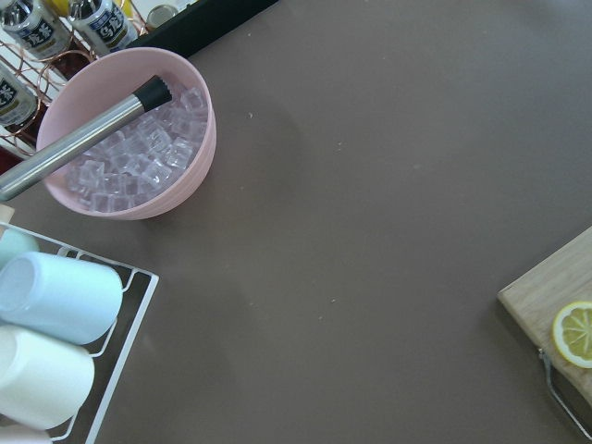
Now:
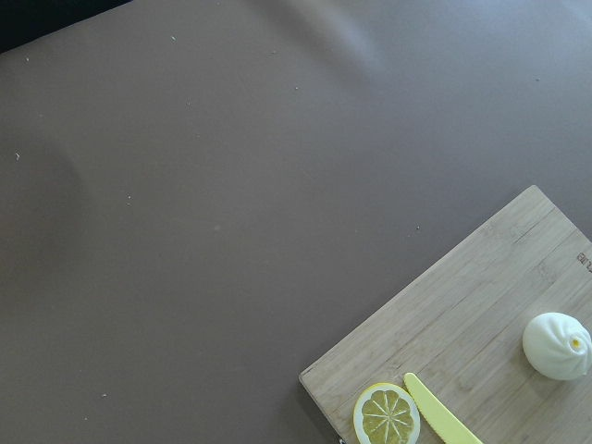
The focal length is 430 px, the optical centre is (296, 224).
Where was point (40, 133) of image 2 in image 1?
[265, 95]
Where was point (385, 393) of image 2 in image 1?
[584, 311]
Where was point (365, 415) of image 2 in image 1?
[565, 329]
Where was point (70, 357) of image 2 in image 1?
[305, 268]
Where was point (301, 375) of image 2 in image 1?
[500, 292]
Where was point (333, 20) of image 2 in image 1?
out of view
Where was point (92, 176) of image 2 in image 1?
[309, 127]
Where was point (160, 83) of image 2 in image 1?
[357, 43]
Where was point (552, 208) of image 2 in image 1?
out of view
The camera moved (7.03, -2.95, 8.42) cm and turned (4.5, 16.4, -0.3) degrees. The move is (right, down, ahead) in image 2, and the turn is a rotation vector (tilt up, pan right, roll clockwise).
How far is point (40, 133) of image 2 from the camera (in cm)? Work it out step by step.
In image 1: (265, 95)
Lens distortion: small
Without the rotation = (265, 95) rotated by (-4.5, -16.4, 0.3) degrees = (138, 124)
Parallax in x = 138 - 40 = 98 px
Pixels from centre = 138 - 296 = -158 px
Depth = (focal length · move right - pixels from centre · move ahead) / parallax = (430 · 7.03 - (-158) · 8.42) / 98 = (3022.9 - (-1330.36)) / 98 = 4353.26 / 98 = 44.4 cm
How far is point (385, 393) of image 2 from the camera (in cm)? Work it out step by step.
In image 1: (584, 311)
Lens distortion: small
Without the rotation = (584, 311) rotated by (-4.5, -16.4, 0.3) degrees = (434, 334)
Parallax in y = 334 - 393 = -59 px
Pixels from centre = 334 - 224 = 110 px
Depth = (focal length · move down - pixels from centre · move ahead) / parallax = (430 · (-2.95) - 110 · 8.42) / (-59) = (-1268.5 - 926.2) / (-59) = -2194.7 / (-59) = 37.2 cm
